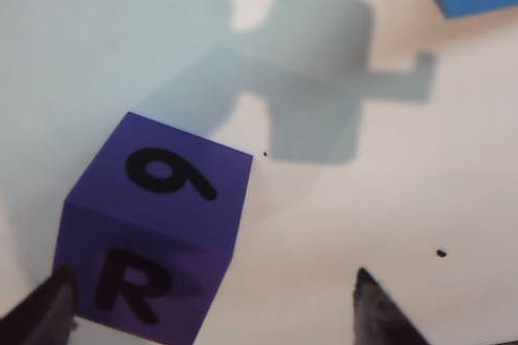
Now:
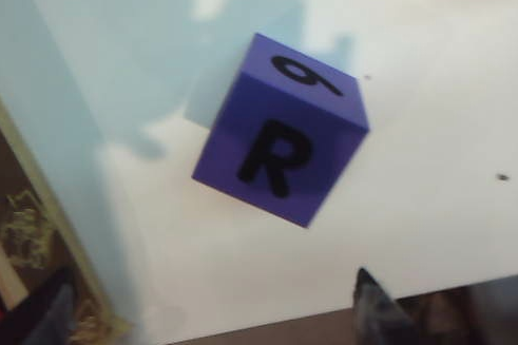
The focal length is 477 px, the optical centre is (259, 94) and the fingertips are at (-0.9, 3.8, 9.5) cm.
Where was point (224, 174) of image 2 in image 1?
[79, 301]
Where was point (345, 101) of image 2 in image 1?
[215, 208]
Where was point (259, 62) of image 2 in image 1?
[103, 176]
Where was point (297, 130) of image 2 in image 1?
[147, 258]
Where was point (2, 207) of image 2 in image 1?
out of view
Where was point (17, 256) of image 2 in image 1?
out of view
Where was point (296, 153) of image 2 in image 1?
[153, 280]
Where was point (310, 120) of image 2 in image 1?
[161, 249]
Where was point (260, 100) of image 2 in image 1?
[97, 228]
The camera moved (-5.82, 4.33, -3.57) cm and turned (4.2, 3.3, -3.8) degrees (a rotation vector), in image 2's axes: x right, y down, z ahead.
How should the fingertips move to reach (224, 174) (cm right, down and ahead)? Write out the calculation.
Match in image 1: (79, 301)
Lens distortion: small
Without the rotation = (79, 301) rotated by (-4.2, -3.3, 3.8) degrees = (24, 336)
Shift in x = 24 - 224 = -200 px
Pixels from centre = 24 - 259 = -235 px
Depth = (focal length * move right - pixels from centre * move ahead) / shift = (477 * (-5.82) - (-235) * (-3.57)) / (-200) = (-2776.14 - 838.95) / (-200) = -3615.09 / (-200) = 18.1 cm
Right of the camera = (x - centre x) * depth / focal length = (224 - 259) * 18.1 / 477 = -1.3 cm
Down from the camera = (y - centre y) * depth / focal length = (174 - 94) * 18.1 / 477 = 3.0 cm
Offset = (right, down, depth) - fingertips = (-1.3, 3.0, 18.1) - (-0.9, 3.8, 9.5) = (-0.4, -0.8, 8.6) cm
Would the fingertips close on that exact spot? no
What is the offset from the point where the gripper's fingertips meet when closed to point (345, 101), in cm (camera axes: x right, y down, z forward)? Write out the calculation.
Match in image 1: (215, 208)
Lens distortion: small
Without the rotation = (215, 208) rotated by (-4.2, -3.3, 3.8) degrees = (177, 242)
Shift in x = 177 - 345 = -168 px
Pixels from centre = 177 - 259 = -82 px
Depth = (focal length * move right - pixels from centre * move ahead) / shift = (477 * (-5.82) - (-82) * (-3.57)) / (-168) = (-2776.14 - 292.74) / (-168) = -3068.88 / (-168) = 18.3 cm
Right of the camera = (x - centre x) * depth / focal length = (345 - 259) * 18.3 / 477 = 3.3 cm
Down from the camera = (y - centre y) * depth / focal length = (101 - 94) * 18.3 / 477 = 0.3 cm
Offset = (right, down, depth) - fingertips = (3.3, 0.3, 18.3) - (-0.9, 3.8, 9.5) = (4.2, -3.5, 8.8) cm
Would the fingertips close on that exact spot? no
